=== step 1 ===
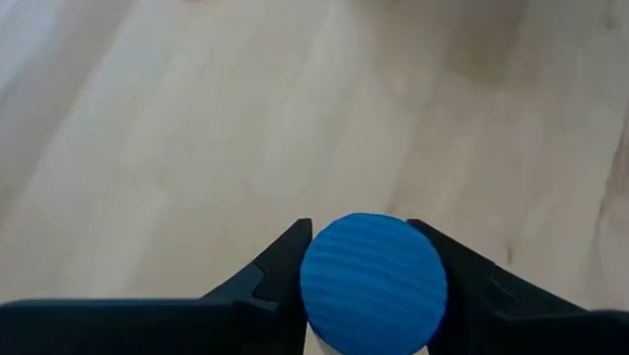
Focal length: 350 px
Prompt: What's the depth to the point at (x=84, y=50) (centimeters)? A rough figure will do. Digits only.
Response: 26

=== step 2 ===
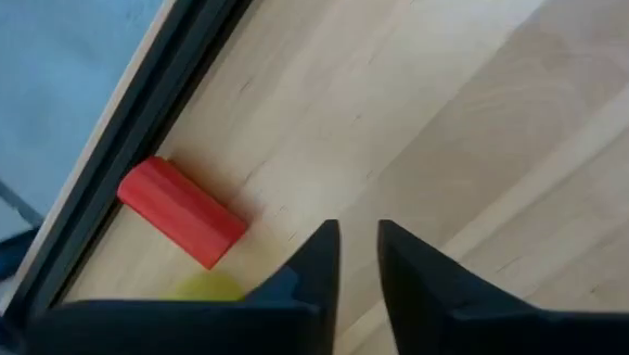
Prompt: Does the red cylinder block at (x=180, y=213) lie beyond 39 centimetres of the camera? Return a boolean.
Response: false

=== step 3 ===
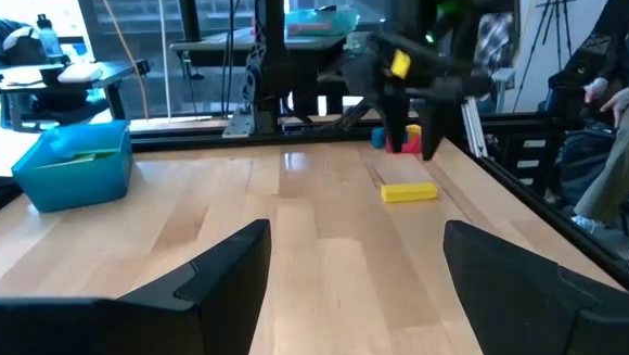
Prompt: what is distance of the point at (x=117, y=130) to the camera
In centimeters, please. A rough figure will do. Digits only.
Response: 60

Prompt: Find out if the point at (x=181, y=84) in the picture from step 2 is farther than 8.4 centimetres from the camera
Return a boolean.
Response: true

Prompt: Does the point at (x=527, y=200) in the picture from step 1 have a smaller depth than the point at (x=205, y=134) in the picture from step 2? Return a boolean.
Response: false

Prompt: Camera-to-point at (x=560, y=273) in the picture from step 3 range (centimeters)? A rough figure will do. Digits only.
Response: 7

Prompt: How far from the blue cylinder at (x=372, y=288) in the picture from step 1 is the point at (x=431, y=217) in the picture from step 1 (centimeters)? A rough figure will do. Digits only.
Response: 19

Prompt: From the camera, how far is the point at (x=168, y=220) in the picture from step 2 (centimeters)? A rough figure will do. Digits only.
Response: 18

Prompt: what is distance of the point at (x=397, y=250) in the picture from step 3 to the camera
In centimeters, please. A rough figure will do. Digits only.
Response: 38

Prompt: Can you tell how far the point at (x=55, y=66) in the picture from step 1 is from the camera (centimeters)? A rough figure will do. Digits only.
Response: 25

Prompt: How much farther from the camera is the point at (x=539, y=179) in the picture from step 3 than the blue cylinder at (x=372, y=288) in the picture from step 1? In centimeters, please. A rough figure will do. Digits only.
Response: 67

